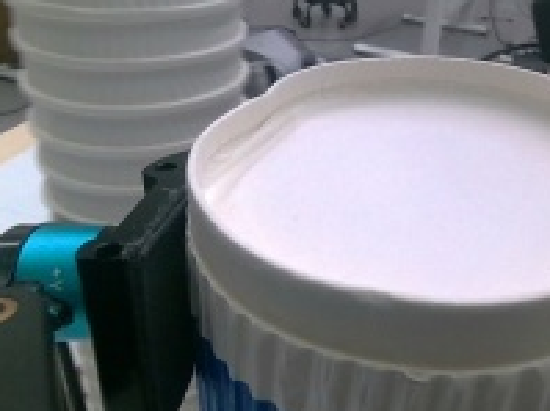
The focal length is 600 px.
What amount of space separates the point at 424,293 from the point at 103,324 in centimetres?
4.3

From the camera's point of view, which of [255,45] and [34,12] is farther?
[255,45]

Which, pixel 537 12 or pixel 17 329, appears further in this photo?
pixel 537 12

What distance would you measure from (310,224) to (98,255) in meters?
0.028

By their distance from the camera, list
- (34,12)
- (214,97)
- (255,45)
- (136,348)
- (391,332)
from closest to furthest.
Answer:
(391,332) < (136,348) < (34,12) < (214,97) < (255,45)

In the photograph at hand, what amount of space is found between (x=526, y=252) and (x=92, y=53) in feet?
0.514

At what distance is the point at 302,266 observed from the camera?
0.067 m

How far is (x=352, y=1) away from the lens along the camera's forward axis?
10.632ft

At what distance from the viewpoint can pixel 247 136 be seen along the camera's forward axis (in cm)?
9.0

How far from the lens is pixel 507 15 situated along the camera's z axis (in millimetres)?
3299

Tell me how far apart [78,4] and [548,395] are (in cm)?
16.8

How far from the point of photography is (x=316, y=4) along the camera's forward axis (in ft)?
10.690

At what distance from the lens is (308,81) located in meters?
0.098

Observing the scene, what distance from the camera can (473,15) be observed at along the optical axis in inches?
127.42

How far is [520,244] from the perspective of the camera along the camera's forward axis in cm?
6.9

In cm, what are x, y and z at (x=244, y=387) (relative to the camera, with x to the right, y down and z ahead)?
(-0.3, 2.1, 7.3)

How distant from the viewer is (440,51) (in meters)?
2.845

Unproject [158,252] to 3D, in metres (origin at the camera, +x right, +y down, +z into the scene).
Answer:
(-0.015, 0.006, 0.083)

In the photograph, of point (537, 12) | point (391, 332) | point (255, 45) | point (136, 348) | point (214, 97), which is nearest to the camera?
point (391, 332)

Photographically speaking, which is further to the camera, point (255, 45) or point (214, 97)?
point (255, 45)

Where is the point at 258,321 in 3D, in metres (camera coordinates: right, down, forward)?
(-0.002, 0.013, 0.068)

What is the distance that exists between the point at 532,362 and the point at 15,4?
0.185 metres

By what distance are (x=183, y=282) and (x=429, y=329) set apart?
0.042 metres
